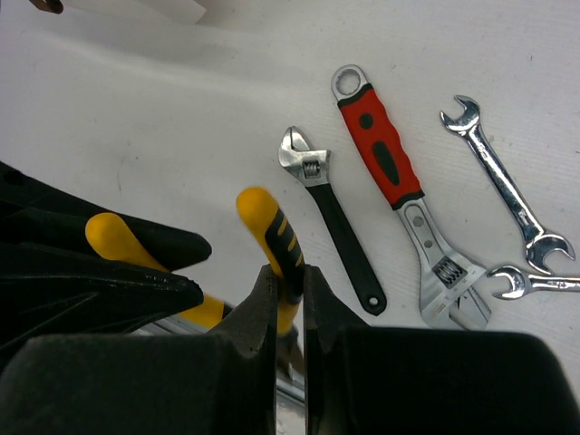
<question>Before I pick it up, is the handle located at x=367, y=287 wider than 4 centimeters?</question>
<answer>No</answer>
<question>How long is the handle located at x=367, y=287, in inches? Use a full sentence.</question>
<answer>The physical length of the handle located at x=367, y=287 comes to roughly 5.1 inches.</answer>
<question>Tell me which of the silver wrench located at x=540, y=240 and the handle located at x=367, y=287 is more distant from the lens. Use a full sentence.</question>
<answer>In terms of distance to the camera, between the silver wrench located at x=540, y=240 and the handle located at x=367, y=287 the larger belongs to the handle.</answer>
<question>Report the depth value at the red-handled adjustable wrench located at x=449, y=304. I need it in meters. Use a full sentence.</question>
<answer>Along the camera's viewing axis, the red-handled adjustable wrench located at x=449, y=304 is 0.290 meters out.</answer>
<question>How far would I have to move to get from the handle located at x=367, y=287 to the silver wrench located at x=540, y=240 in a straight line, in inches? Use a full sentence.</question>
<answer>The silver wrench located at x=540, y=240 lies at a distance from the handle located at x=367, y=287 of about 5.6 inches.</answer>
